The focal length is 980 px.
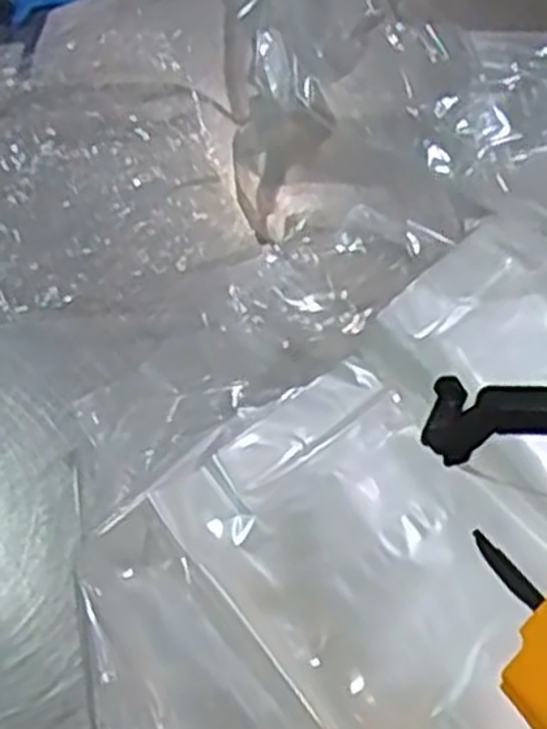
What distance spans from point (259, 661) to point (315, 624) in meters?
0.04

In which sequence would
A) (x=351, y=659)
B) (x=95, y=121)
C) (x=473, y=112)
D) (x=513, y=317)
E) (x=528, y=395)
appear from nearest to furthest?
(x=528, y=395) < (x=351, y=659) < (x=513, y=317) < (x=473, y=112) < (x=95, y=121)

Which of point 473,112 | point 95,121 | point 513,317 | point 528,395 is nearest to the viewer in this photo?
point 528,395

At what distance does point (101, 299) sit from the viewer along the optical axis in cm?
63.1

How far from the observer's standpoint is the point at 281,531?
0.52 meters

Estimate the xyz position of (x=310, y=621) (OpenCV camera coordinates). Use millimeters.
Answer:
(19, 134, 498)

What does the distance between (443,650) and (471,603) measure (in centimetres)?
2.9

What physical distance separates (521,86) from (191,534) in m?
0.36

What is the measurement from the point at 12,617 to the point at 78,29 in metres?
0.41

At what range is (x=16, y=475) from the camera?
0.59 metres

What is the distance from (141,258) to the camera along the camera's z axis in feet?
2.11

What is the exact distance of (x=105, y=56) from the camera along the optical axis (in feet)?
2.29

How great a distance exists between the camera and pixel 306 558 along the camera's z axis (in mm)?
514

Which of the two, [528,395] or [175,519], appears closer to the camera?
[528,395]

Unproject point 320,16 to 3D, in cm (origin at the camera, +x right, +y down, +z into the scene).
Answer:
(3.1, -22.4, 65.0)

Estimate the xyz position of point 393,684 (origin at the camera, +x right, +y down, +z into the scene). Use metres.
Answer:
(0.061, 0.163, 0.485)

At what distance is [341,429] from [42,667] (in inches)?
8.36

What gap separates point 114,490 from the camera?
52.8 centimetres

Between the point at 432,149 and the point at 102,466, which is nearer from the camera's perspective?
the point at 102,466

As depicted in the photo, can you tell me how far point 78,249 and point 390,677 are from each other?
1.094 ft

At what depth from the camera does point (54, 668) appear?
0.53m

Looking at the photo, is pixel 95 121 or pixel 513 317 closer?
pixel 513 317

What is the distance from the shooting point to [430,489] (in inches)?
20.87
